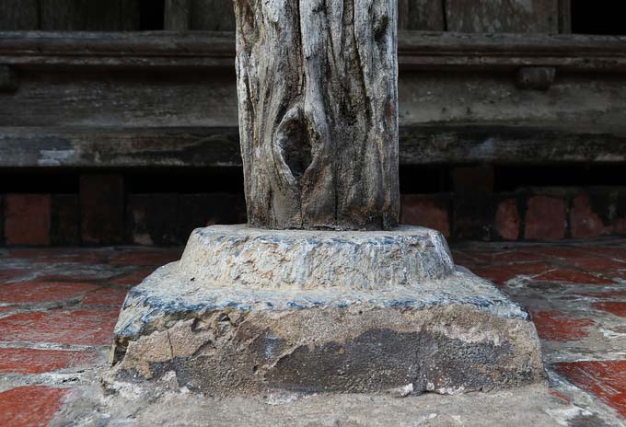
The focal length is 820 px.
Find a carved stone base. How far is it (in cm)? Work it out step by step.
Position in the image: (322, 317)
Edge pixels: (123, 310), (532, 325)
Size in pixels = √((532 - 123)² + (325 - 310)²) = 409 px
True size ≈ 42.0 cm
Distance = focal length × true size / size in pixels = 820 × 42.0 / 409 = 84.2 cm
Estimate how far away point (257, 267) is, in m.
0.869
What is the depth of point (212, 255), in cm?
89.3
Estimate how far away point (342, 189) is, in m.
0.922
